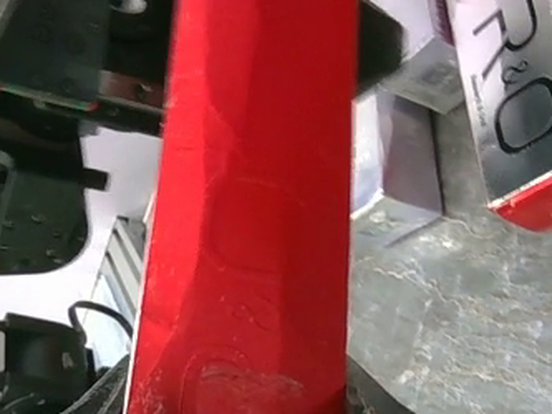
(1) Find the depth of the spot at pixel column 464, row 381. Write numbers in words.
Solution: Twenty-seven centimetres
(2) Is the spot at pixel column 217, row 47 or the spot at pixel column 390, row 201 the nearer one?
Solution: The spot at pixel column 217, row 47
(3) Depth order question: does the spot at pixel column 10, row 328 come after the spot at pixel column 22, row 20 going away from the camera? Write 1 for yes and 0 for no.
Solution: 1
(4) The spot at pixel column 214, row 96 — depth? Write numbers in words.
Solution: Twelve centimetres
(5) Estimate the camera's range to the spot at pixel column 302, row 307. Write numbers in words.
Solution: Eleven centimetres
